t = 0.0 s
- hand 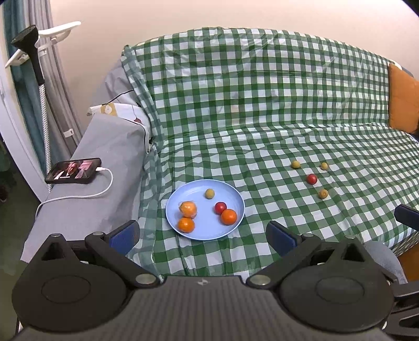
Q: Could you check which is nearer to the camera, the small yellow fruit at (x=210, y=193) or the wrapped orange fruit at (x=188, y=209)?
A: The wrapped orange fruit
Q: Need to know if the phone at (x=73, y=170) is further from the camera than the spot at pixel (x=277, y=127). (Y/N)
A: N
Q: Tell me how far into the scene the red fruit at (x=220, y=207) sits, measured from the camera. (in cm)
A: Approx. 46.5 centimeters
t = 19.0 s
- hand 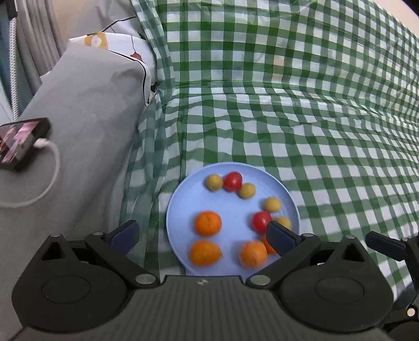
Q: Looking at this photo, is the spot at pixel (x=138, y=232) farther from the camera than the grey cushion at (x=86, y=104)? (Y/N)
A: N
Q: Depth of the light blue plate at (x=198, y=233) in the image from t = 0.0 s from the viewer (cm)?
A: Approx. 43.4 centimeters
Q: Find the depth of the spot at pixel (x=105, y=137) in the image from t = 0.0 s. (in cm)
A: Approx. 49.6 centimeters
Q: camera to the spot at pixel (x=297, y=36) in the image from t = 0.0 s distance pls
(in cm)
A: Approx. 61.1 centimeters
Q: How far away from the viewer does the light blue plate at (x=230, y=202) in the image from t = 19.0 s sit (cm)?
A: Approx. 29.8 centimeters
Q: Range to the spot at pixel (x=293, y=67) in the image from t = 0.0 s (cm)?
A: Approx. 67.4 centimeters
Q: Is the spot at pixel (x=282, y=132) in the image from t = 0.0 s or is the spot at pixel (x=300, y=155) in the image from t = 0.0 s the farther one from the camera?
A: The spot at pixel (x=282, y=132) in the image from t = 0.0 s
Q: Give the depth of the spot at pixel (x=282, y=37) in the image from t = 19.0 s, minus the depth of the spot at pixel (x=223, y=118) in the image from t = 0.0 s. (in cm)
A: -36.8 centimeters
